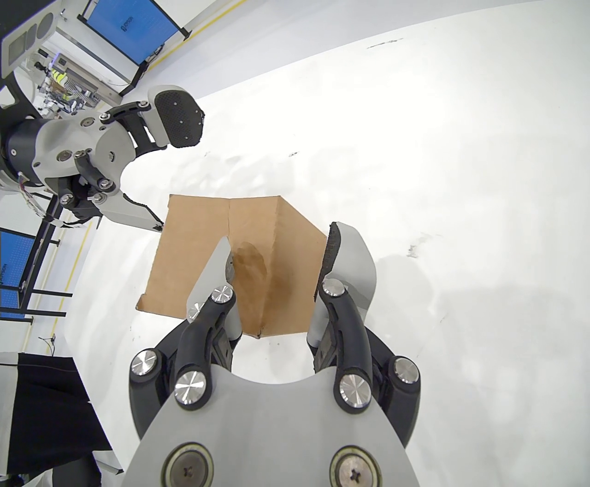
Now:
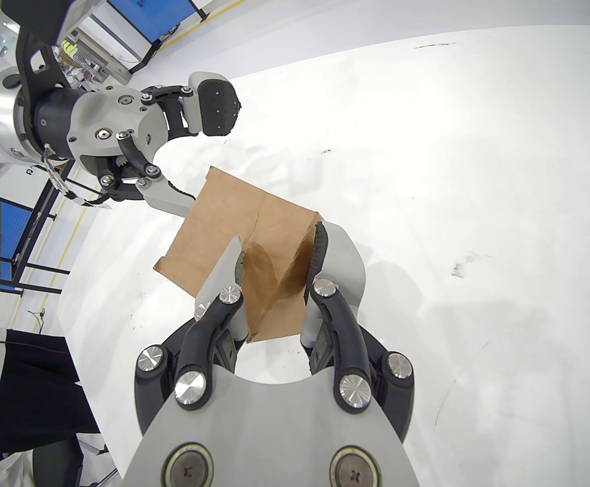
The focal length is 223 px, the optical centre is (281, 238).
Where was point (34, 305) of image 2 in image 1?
[45, 331]
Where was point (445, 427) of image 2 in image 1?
hidden
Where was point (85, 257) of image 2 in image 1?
[86, 277]
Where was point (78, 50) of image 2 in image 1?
[68, 79]
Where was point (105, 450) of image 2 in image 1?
[122, 468]
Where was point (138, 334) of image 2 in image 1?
[136, 344]
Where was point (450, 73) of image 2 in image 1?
[399, 68]
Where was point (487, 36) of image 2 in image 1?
[433, 27]
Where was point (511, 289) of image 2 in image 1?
[463, 263]
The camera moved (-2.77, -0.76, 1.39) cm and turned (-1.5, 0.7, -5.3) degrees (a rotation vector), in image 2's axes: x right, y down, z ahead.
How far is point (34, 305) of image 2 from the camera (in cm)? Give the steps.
Same point in image 1: (45, 331)
Lens distortion: too large to triangulate
Depth by eye: about 258.3 cm
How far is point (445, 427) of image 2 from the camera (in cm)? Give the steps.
Same point in image 1: hidden, so can't triangulate
Depth by eye: about 11.9 cm
